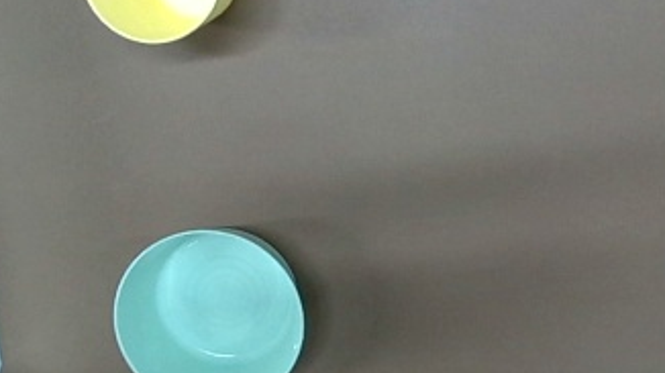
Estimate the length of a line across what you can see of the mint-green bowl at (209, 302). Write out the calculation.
Real size ≈ 11.9 cm
Edge pixels: (115, 320), (302, 320)
Apparent size = 302 − 115 = 187 px
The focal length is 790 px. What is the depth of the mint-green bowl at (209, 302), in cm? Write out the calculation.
Distance = focal length × real size ÷ apparent size = 790 × 11.9 ÷ 187 = 50.3 cm
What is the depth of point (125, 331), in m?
0.499
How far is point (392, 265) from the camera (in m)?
0.530
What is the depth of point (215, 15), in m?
0.480
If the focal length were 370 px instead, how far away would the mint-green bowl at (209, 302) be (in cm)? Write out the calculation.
Distance = focal length × real size ÷ apparent size = 370 × 11.9 ÷ 187 = 23.5 cm
